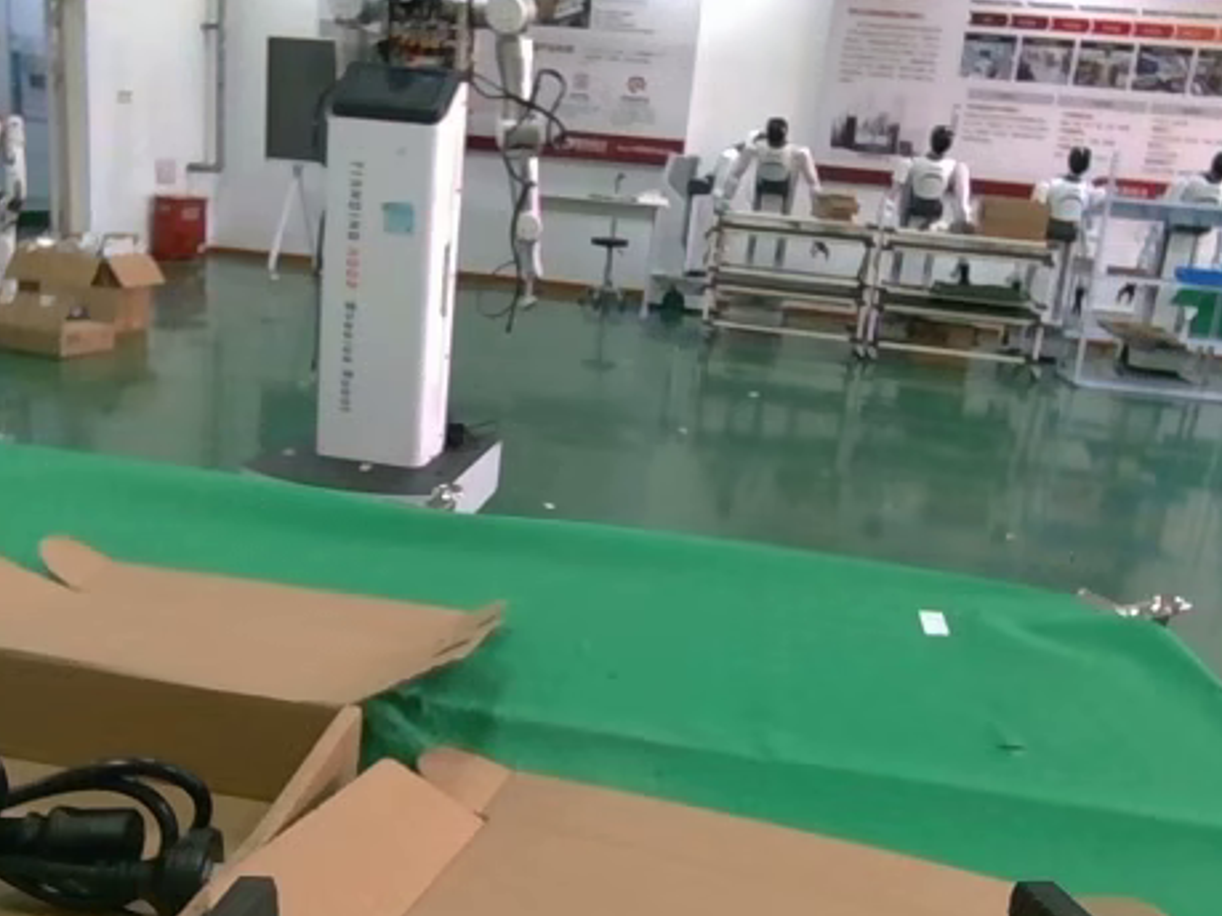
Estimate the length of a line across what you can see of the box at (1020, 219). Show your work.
True size ≈ 36.3 cm
Endpoints: (979, 214), (1048, 223)
Size in pixels = √((1048 − 979)² + (223 − 214)²) = 70 px
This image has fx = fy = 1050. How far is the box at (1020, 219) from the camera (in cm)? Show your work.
Depth = focal length × true size ÷ size in pixels = 1050 × 36.3 ÷ 70 = 544.5 cm
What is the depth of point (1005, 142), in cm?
616.9
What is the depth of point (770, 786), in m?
0.503
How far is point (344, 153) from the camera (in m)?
2.477
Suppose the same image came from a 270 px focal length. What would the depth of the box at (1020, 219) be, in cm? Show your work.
Depth = focal length × true size ÷ size in pixels = 270 × 36.3 ÷ 70 = 140.0 cm
